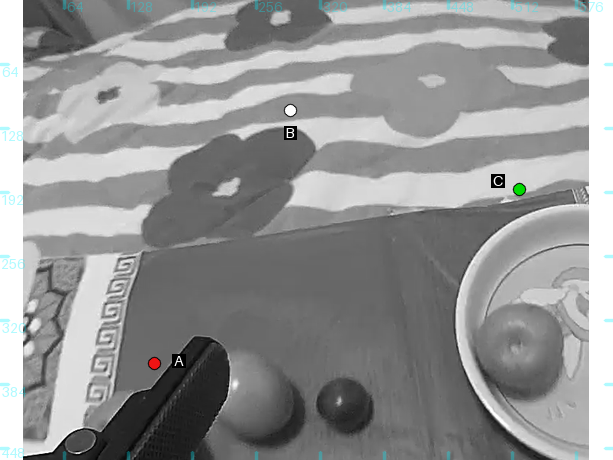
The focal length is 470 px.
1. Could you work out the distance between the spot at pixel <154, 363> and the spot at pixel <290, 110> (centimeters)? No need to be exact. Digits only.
57
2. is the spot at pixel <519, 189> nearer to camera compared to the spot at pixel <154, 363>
Nope.
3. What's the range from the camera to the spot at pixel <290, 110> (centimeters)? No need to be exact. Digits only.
81
